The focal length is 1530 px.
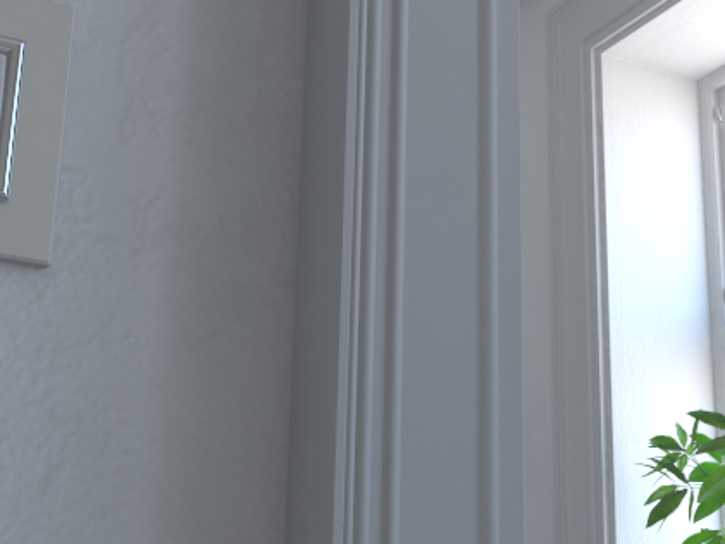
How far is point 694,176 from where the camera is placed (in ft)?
11.9

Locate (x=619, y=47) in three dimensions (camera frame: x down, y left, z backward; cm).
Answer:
(-53, -61, -358)

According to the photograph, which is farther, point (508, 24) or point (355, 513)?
point (508, 24)

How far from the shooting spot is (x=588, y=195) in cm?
352

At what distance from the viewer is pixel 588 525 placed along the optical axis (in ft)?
10.8

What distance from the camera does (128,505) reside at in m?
0.68

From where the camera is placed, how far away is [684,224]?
11.8 ft

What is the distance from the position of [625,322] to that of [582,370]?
0.48ft

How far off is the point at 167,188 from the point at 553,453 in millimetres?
2814

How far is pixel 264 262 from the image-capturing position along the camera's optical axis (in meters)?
0.74

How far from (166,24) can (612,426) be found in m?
2.69

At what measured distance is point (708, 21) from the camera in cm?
344

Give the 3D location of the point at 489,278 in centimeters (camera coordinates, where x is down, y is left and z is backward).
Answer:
(0, -6, -74)

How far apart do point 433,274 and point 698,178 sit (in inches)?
119

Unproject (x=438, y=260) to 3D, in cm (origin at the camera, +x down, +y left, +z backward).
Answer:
(-1, -4, -73)

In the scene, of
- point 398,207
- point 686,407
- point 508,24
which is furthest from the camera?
point 686,407

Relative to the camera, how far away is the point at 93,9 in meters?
0.74

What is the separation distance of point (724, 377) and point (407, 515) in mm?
2902

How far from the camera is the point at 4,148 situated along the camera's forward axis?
68 centimetres

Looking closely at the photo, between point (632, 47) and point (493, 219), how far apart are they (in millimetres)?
2925

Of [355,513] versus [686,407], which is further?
[686,407]

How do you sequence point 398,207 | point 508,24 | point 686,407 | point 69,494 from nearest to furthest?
point 69,494 → point 398,207 → point 508,24 → point 686,407

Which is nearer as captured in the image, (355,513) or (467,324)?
(355,513)
